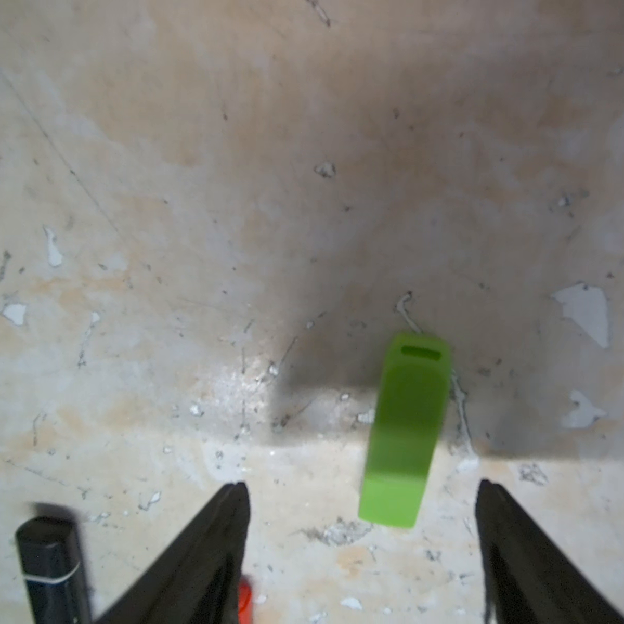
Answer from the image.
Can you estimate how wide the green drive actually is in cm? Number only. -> 1.8
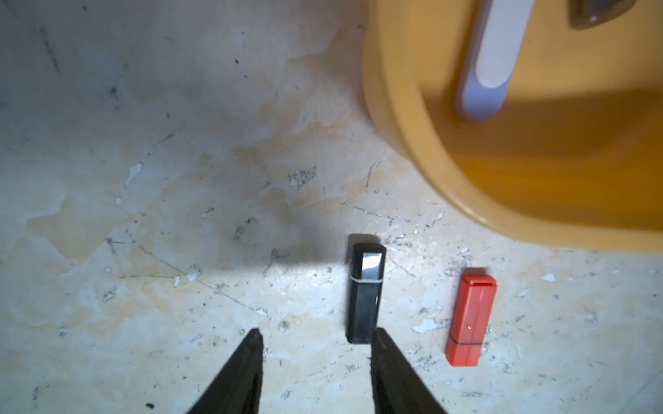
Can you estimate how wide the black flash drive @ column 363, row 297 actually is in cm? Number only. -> 1.8
